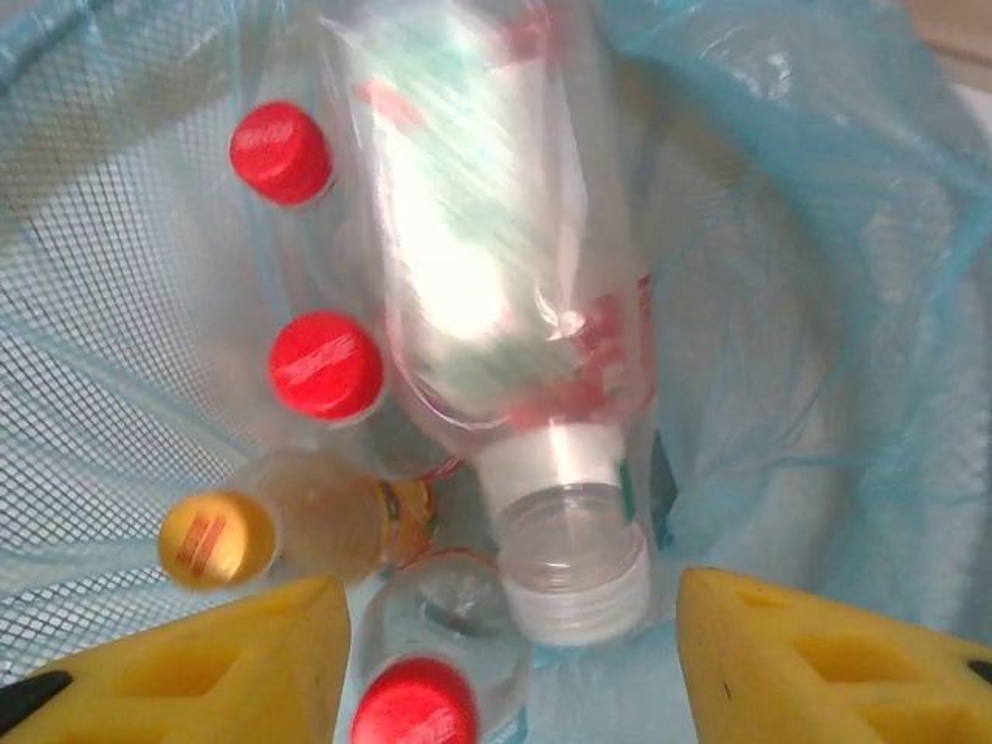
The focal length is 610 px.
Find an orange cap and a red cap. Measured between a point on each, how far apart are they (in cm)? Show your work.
Orange cap: pixel (214, 540), depth ~ 18.2 cm
Red cap: pixel (326, 368), depth ~ 16.7 cm
Gap in the image plane ~ 6.3 cm
Depth gap = 18.2 - 16.7 = 1.5 cm
Distance = sqrt(gap in the image plane**2 + depth gap**2) = sqrt(6.3**2 + 1.5**2) = 6.5 cm
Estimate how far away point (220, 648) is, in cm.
7.0
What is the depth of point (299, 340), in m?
0.167
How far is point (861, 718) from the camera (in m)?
0.055
